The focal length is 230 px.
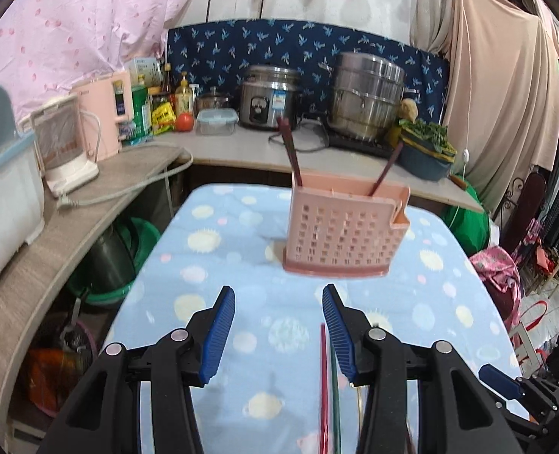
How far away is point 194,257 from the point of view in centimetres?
37.2

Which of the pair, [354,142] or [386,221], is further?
[354,142]

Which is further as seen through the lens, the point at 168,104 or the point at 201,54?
the point at 201,54

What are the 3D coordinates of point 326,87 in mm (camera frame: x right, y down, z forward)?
(230, -680, 977)

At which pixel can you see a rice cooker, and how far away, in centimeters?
(268, 100), 76.5 centimeters

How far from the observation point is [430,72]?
2.563 feet

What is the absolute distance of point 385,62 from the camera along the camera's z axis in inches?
22.58

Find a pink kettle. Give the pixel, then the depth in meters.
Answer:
[103, 112], 0.442 meters

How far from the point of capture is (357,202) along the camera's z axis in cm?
28.2

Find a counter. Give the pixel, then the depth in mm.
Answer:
(239,150), 674 mm

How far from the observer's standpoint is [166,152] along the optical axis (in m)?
0.558

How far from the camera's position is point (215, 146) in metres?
0.683

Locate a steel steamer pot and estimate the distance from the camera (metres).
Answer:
(366, 93), 0.654 metres

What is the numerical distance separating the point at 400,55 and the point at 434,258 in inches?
40.34

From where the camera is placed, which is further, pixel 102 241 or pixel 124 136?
pixel 124 136

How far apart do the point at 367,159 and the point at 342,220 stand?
55.4 centimetres

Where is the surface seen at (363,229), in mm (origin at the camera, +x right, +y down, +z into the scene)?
(116, 3, 307)

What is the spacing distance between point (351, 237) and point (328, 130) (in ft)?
2.102

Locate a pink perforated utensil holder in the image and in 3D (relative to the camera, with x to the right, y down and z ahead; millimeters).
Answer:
(343, 229), at (89, 4, 314)

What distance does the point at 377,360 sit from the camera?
0.205ft

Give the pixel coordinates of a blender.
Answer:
[65,150]

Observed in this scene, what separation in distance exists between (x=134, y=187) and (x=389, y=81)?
0.807 meters

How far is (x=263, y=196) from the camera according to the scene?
1.800 feet
